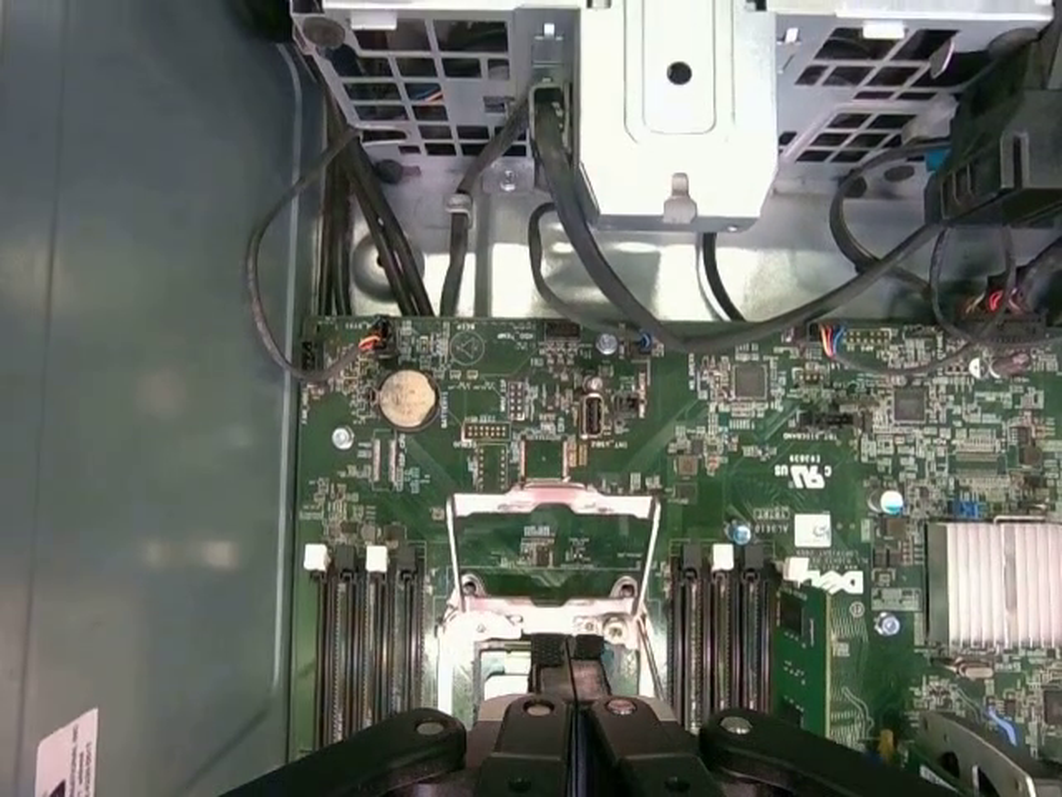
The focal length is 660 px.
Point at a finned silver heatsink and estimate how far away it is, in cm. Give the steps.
Location: (993, 572)
Opposite edges: (993, 523), (993, 646)
Size in pixels = 646 - 523 = 123 px
True size ≈ 4.1 cm
Depth = focal length × true size / size in pixels = 660 × 4.1 / 123 = 22.0 cm
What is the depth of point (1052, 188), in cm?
16.6
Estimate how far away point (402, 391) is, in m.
0.23
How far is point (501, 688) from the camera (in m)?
0.22
